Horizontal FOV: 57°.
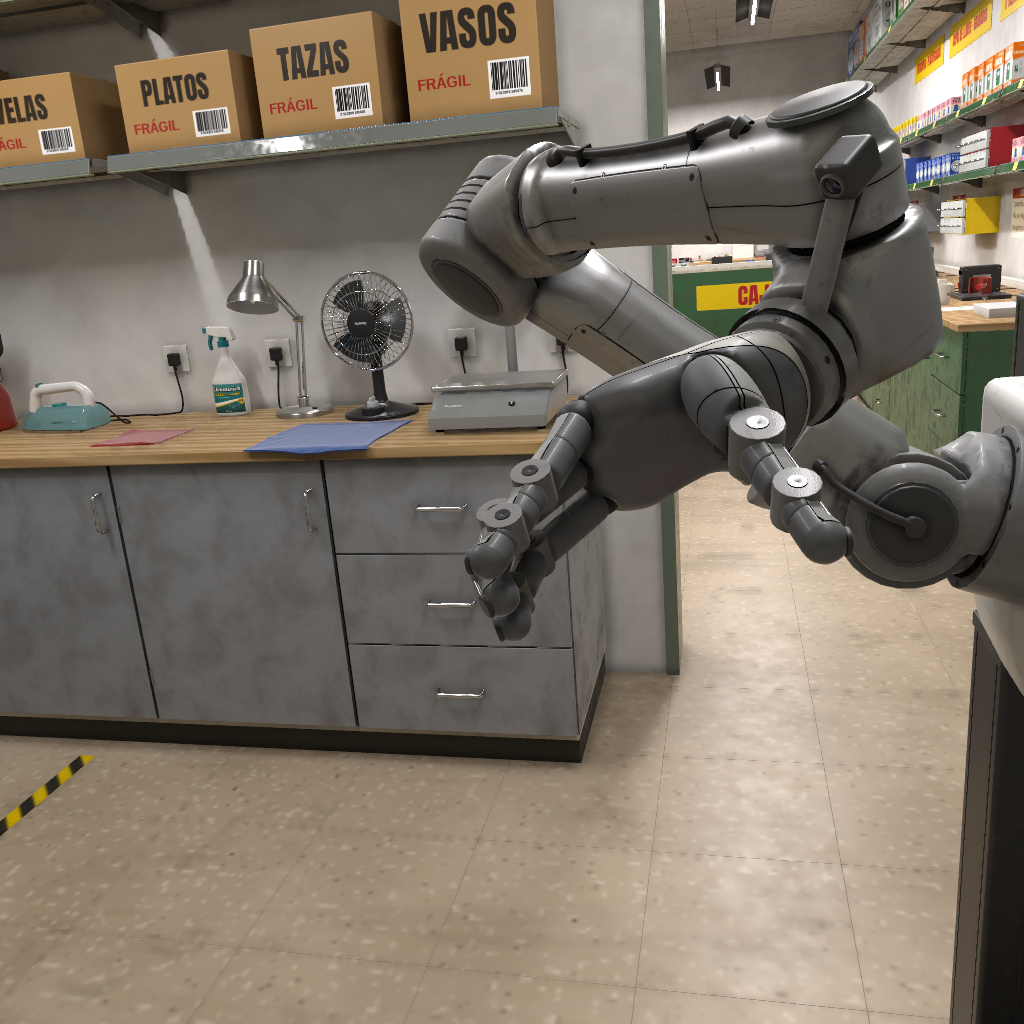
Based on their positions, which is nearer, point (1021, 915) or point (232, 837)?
point (1021, 915)

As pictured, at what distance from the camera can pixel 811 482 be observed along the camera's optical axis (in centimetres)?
34.9

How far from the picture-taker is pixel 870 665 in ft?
9.427

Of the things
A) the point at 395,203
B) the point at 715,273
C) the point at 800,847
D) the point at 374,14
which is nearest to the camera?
the point at 800,847

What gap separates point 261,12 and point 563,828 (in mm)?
2322

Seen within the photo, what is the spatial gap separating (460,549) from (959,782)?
1.323 m

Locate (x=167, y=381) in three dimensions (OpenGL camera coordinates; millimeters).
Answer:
(-1103, 418, -3012)

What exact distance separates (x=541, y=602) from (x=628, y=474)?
1882mm

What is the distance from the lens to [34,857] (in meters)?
2.252

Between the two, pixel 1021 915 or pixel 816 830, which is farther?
pixel 816 830

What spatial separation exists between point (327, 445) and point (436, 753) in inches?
35.22

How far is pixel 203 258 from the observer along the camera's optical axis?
2.866 meters

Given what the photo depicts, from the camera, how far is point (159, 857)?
7.262ft

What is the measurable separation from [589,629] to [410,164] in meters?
1.397

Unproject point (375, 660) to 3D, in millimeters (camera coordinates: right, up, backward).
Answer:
(-355, -386, -2444)

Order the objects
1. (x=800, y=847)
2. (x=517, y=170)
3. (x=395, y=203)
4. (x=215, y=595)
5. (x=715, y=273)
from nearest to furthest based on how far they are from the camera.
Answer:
(x=517, y=170) → (x=800, y=847) → (x=215, y=595) → (x=395, y=203) → (x=715, y=273)

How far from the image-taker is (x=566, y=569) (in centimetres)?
226.1

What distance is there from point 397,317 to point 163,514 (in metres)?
0.807

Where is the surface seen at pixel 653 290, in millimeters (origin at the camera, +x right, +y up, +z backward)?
(390, 611, -2596)

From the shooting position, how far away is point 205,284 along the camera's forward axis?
2889 mm

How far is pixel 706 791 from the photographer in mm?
2300

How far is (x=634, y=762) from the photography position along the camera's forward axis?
96.49 inches
